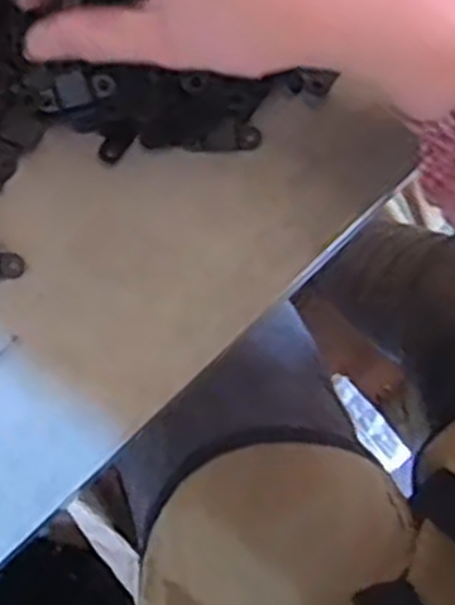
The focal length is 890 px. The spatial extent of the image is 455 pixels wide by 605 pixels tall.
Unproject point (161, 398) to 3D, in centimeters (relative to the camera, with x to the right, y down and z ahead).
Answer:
(-2.6, 3.7, 35.2)

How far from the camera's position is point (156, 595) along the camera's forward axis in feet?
1.72

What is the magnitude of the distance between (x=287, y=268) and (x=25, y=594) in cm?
73.1

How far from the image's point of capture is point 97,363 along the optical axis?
35.3cm

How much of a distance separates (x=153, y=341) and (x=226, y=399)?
7.71 inches

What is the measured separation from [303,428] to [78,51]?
30.0 cm

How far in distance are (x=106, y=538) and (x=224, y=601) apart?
10.1 centimetres

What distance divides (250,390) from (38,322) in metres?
0.22

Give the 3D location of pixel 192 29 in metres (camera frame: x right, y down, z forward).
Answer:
(-0.012, -0.097, 0.311)

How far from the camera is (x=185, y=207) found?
1.223 ft

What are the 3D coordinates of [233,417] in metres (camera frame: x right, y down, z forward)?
(0.003, 0.068, 0.545)

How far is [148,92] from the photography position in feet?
1.22

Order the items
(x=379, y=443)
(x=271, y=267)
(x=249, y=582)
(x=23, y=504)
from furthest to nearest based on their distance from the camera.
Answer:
(x=379, y=443) > (x=249, y=582) > (x=271, y=267) > (x=23, y=504)

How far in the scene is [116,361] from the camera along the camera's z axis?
35.4 cm

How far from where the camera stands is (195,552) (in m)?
0.53

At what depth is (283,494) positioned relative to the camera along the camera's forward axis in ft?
1.73

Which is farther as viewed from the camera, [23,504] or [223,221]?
[223,221]

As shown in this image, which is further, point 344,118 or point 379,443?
point 379,443

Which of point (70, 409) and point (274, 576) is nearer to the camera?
point (70, 409)

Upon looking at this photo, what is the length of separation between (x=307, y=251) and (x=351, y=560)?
0.22m

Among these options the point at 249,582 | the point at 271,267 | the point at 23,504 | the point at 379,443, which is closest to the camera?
the point at 23,504

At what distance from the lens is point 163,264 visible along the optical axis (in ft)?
1.20

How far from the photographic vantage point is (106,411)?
0.35 m
